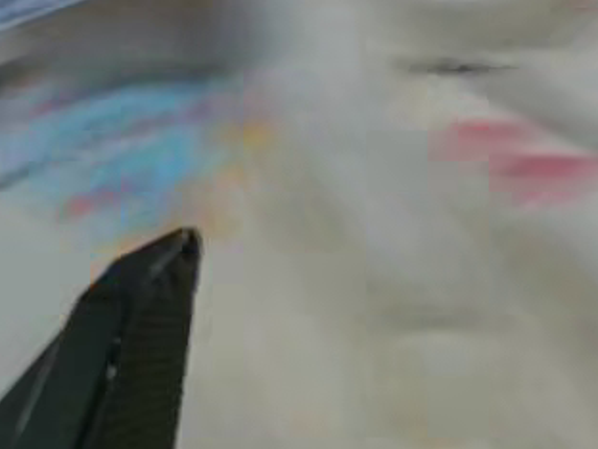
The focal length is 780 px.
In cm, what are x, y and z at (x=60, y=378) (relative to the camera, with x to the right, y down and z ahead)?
(-2.3, 1.5, 7.8)

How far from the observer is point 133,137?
0.33m

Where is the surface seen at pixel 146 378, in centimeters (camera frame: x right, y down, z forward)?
(-1.6, 1.7, 8.9)

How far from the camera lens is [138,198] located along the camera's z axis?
30.9cm

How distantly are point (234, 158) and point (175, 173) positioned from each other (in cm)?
2.5

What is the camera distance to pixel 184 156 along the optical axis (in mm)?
322

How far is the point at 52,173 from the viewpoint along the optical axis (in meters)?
0.31

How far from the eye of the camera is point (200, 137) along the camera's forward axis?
0.33 m

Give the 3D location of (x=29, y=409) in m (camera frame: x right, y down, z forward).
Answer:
(-0.025, 0.017, 0.076)

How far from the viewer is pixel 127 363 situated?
83 millimetres

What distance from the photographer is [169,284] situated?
9.8 centimetres

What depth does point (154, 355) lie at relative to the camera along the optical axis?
9.1 cm

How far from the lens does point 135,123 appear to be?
12.94 inches
